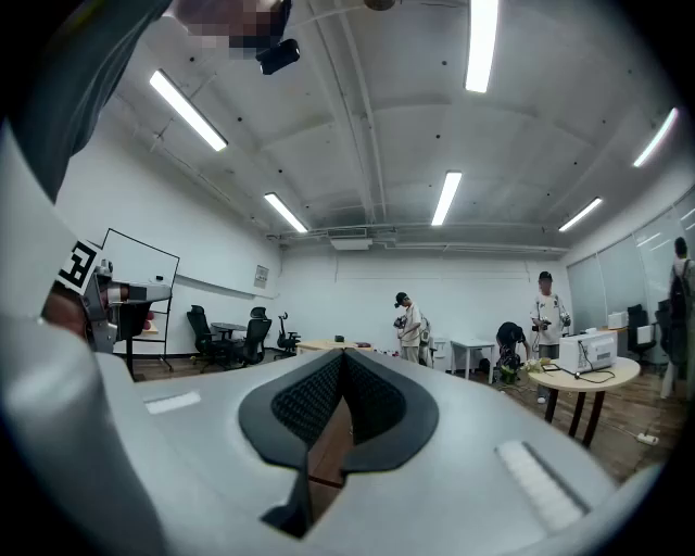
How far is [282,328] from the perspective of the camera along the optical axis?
144.39 inches

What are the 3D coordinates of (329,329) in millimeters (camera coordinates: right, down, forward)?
(-405, 1467, 3960)

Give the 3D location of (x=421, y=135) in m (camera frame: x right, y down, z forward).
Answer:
(1.125, -2.010, 1.878)

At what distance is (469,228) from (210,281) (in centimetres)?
606.9

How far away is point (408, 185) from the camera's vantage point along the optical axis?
2886mm

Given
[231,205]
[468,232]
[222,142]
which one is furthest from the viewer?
[468,232]

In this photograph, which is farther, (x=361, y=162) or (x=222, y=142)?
(x=361, y=162)

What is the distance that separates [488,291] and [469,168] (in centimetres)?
275.6

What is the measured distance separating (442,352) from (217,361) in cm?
447.9

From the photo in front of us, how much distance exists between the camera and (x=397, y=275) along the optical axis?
3.895 metres

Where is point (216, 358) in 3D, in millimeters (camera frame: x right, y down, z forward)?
(-2480, 1691, 2445)

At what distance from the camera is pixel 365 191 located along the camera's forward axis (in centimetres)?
284.5

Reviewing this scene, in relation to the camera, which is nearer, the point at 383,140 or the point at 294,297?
the point at 383,140

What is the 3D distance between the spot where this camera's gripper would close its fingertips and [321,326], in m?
4.196

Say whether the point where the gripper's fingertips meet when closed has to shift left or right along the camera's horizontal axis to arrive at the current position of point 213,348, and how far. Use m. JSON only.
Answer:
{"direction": "left", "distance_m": 2.217}

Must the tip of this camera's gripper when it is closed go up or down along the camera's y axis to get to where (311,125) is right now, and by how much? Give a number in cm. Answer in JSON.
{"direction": "up", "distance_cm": 204.4}

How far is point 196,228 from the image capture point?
236.5 cm

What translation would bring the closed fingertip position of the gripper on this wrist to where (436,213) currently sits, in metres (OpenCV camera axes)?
(1.457, -0.982, 2.255)

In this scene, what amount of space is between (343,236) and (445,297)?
276.4cm

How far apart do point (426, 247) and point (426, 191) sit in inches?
47.02

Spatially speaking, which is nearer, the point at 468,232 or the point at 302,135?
the point at 302,135

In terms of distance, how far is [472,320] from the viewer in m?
3.104

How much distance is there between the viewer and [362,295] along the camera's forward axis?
157.29 inches

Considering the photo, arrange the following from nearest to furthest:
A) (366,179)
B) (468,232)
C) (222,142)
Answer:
(222,142) < (366,179) < (468,232)

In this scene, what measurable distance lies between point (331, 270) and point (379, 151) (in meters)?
3.016

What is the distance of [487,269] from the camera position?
3297 mm

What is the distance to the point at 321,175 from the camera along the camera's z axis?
2707 millimetres
